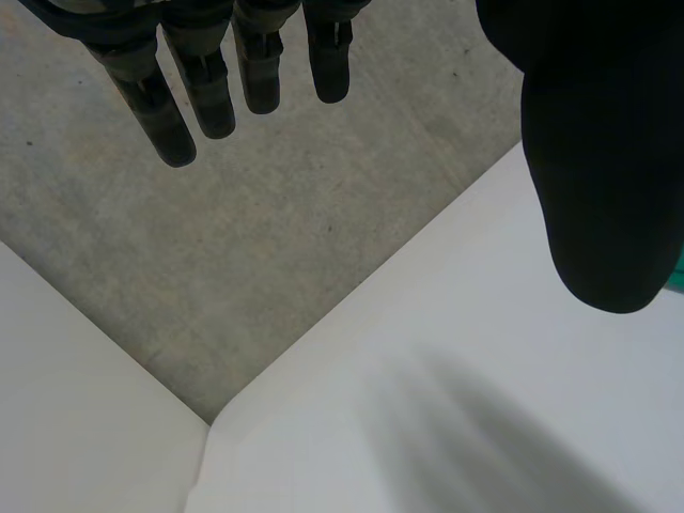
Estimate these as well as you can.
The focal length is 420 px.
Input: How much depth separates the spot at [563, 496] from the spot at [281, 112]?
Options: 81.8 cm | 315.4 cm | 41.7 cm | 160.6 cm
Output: 41.7 cm
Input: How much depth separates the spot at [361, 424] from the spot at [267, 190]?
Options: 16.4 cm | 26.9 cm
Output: 26.9 cm
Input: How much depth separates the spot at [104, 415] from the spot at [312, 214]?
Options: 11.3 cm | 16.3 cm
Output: 16.3 cm
